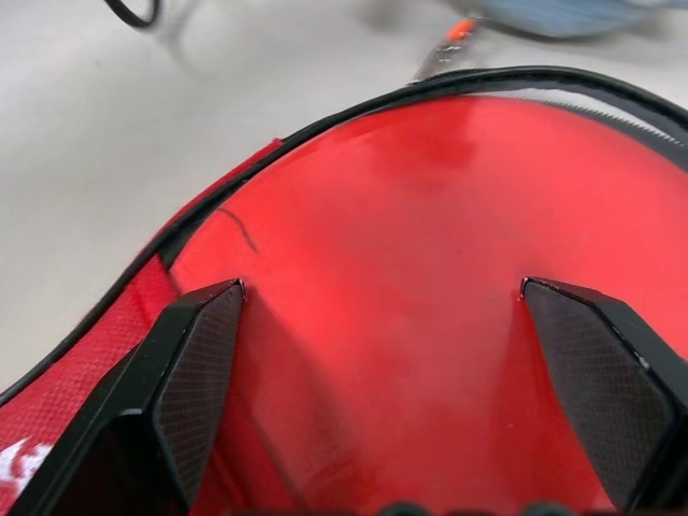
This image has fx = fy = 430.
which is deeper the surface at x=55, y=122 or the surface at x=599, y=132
The surface at x=55, y=122.
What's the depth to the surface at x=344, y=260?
10.6 centimetres.
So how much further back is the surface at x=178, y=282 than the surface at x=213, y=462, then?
2.0 centimetres.
